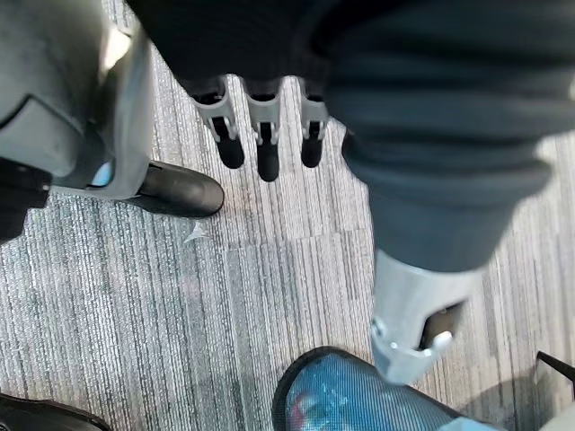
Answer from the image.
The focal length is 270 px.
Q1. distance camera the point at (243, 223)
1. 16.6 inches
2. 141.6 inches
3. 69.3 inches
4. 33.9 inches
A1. 1. 16.6 inches

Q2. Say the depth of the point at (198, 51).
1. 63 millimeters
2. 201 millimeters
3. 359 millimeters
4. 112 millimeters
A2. 1. 63 millimeters

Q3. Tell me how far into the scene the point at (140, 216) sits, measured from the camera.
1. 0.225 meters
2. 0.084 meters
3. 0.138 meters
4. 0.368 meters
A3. 4. 0.368 meters

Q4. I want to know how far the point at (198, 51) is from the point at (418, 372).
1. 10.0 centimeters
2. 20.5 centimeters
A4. 1. 10.0 centimeters

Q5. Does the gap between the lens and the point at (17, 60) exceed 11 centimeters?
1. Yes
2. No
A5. 2. No

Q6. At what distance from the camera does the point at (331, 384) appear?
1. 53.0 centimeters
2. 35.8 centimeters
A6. 2. 35.8 centimeters

